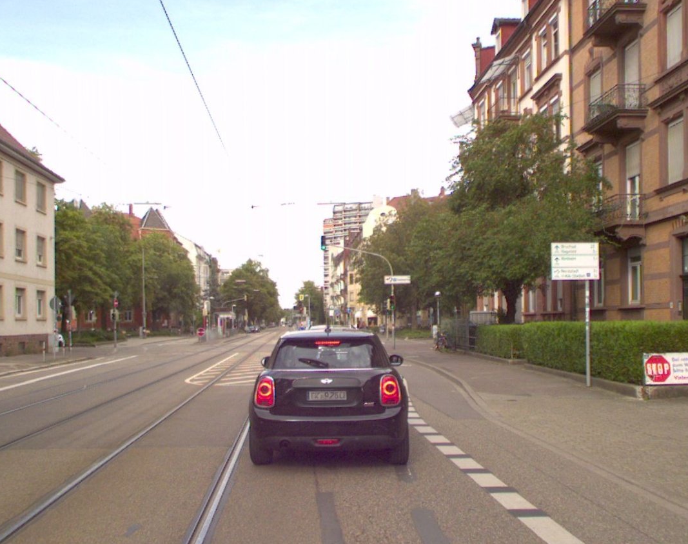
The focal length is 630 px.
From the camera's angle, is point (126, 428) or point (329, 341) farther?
point (126, 428)

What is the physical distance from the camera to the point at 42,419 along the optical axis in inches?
395

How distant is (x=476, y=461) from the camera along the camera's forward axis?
6.81m

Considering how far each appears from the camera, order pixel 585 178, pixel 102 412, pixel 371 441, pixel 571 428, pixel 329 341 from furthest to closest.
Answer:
pixel 585 178 > pixel 102 412 > pixel 571 428 > pixel 329 341 > pixel 371 441

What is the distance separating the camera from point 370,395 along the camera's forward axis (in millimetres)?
6234

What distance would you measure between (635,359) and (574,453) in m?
4.92

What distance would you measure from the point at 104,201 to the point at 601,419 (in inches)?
2978

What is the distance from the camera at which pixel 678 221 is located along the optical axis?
2007 cm

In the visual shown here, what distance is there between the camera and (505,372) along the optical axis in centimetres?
1709

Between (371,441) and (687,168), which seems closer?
(371,441)

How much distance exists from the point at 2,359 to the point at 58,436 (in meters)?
23.1

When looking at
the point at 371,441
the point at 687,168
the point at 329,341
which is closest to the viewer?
the point at 371,441

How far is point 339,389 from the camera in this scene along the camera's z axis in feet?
20.5

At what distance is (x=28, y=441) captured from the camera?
27.2 feet

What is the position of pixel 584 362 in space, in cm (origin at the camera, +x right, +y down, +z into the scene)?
(516, 197, 1367)

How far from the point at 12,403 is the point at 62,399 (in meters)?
1.06

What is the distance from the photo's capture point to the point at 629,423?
9.08 m

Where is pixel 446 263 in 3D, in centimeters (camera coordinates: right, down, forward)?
(349, -22, 2199)

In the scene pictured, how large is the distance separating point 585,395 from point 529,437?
429 cm

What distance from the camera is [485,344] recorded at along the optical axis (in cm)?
2249

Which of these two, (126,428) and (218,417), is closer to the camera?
(126,428)

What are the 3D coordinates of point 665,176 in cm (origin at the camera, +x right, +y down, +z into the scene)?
(1017, -291, 2074)

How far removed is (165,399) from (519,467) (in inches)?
332
